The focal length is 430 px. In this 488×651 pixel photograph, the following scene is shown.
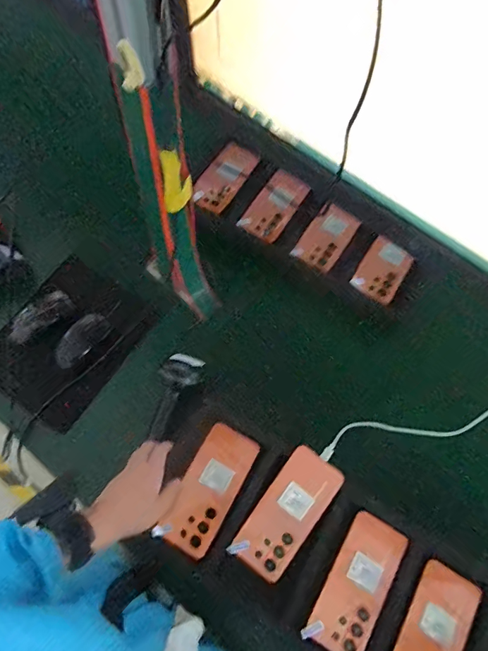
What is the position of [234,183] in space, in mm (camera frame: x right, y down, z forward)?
(-18, -270, 807)

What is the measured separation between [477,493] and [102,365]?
23.42 inches

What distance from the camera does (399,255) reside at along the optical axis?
770mm

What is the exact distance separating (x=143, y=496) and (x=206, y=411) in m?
0.151

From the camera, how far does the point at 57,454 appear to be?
65.5 cm

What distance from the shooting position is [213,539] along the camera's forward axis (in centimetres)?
58.1

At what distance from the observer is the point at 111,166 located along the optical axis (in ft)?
2.419

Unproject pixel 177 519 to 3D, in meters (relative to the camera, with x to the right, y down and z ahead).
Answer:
(-0.092, 0.267, 0.586)

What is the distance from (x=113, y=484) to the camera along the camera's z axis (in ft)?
1.789

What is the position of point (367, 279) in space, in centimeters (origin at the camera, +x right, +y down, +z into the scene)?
(21.7, -8.0, 75.2)

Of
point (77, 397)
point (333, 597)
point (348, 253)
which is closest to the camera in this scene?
point (333, 597)

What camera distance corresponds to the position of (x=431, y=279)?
2.426 ft

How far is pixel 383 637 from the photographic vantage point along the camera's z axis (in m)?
0.553

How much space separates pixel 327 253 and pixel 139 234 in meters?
0.330

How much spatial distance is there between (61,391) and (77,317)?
12.3 centimetres

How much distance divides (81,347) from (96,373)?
0.172ft

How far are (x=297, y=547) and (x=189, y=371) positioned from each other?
29.2cm

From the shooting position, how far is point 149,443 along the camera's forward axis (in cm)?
58.7

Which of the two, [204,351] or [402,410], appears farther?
[204,351]

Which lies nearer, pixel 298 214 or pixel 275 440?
pixel 275 440

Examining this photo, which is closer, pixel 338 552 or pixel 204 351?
pixel 338 552

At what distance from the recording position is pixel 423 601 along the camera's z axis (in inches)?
22.29

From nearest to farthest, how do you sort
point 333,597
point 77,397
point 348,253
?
1. point 333,597
2. point 77,397
3. point 348,253
